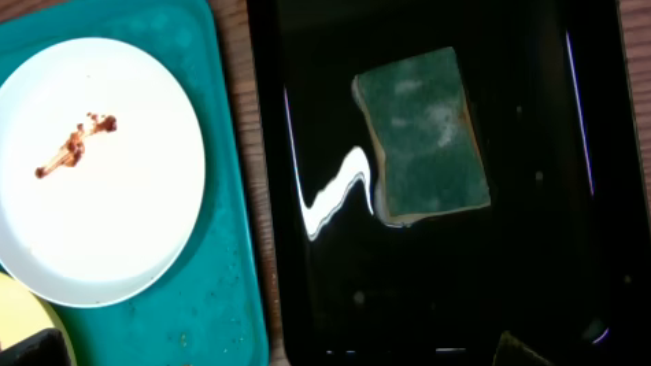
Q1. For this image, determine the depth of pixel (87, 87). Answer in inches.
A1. 12.3 inches

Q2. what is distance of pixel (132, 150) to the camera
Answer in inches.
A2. 12.1 inches

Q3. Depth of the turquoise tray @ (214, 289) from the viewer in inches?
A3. 11.7 inches

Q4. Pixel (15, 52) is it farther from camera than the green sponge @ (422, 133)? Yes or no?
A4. yes

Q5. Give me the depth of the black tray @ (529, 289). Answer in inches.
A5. 10.4 inches

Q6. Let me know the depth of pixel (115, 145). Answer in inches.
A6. 12.2 inches

